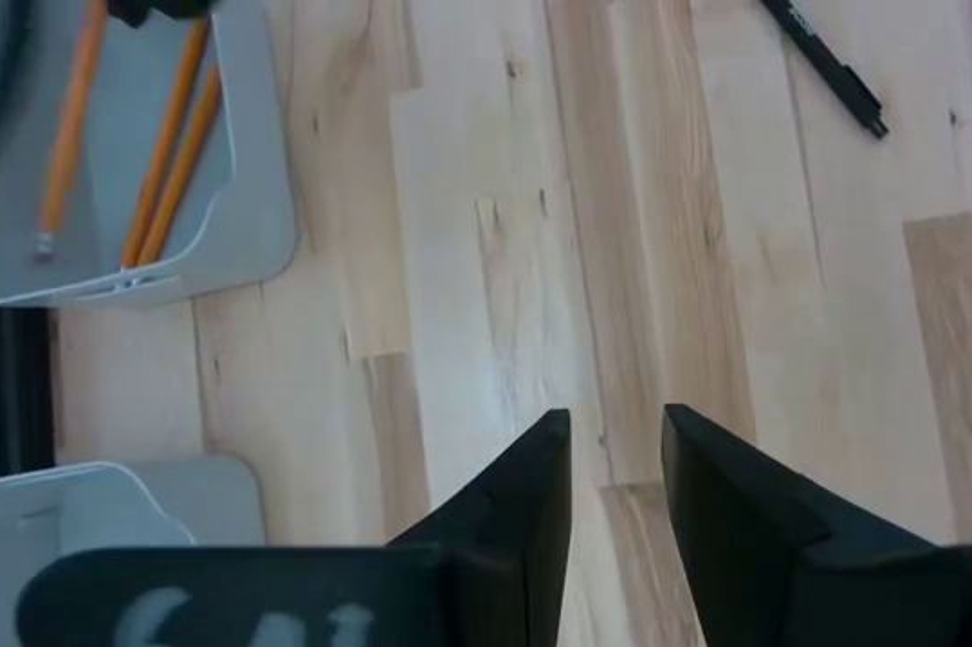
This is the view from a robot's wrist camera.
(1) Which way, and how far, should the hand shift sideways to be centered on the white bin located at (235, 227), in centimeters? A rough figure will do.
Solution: For the white bin located at (235, 227): 17 cm left.
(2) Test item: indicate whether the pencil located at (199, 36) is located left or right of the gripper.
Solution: Pretty sure it's left.
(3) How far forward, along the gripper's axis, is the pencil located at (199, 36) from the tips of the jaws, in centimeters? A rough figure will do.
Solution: Something like 28 cm.
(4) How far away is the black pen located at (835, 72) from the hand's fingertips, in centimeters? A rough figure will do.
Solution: I'd put it at 28 cm.
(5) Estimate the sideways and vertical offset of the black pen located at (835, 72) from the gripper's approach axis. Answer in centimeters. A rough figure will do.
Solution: To line the gripper up with the black pen located at (835, 72) in its own frame, it should move 13 cm right and 8 cm up.
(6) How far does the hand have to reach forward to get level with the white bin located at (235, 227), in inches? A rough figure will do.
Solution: Around 8 in to go.
